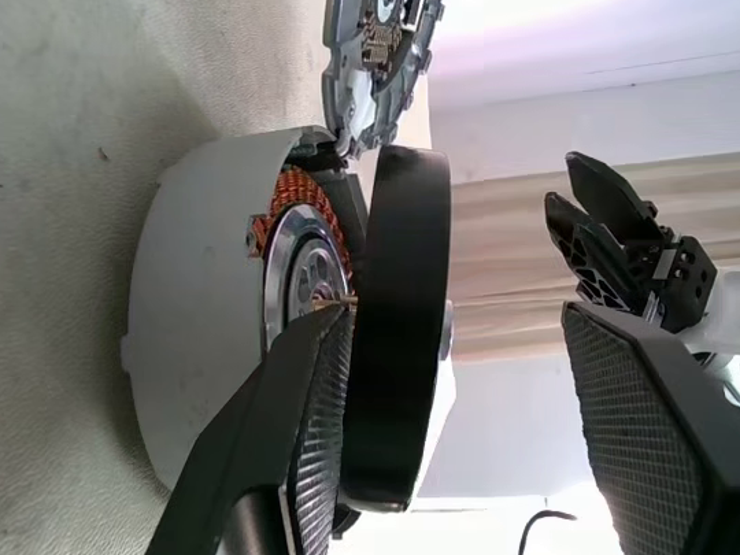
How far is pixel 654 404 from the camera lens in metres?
0.067

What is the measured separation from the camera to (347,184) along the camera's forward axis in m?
0.176

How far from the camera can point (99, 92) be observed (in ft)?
0.325

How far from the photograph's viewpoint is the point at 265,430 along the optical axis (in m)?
0.068

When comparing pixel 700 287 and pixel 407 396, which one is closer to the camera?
pixel 407 396

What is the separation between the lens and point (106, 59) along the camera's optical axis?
0.331ft

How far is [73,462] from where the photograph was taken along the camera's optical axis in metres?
0.090

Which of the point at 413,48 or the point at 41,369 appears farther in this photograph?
the point at 413,48

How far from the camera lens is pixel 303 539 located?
6.7 centimetres

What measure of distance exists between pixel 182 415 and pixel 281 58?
5.07 inches

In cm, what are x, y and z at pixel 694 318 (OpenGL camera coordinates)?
(15.9, -2.0, -25.5)

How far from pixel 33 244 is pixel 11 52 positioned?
28 mm

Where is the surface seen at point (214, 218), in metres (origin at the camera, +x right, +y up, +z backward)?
(-0.031, 0.012, -0.110)

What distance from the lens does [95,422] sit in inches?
3.73

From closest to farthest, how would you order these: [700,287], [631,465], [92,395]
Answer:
[631,465] < [92,395] < [700,287]

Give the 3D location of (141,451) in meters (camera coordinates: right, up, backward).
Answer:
(-0.043, -0.033, -0.105)

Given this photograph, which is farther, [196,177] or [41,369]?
[196,177]

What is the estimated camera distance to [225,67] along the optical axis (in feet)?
0.479

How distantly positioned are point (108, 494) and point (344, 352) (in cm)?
4.8

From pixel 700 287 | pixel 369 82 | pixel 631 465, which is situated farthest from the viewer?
pixel 700 287

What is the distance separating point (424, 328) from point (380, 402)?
1.7 centimetres
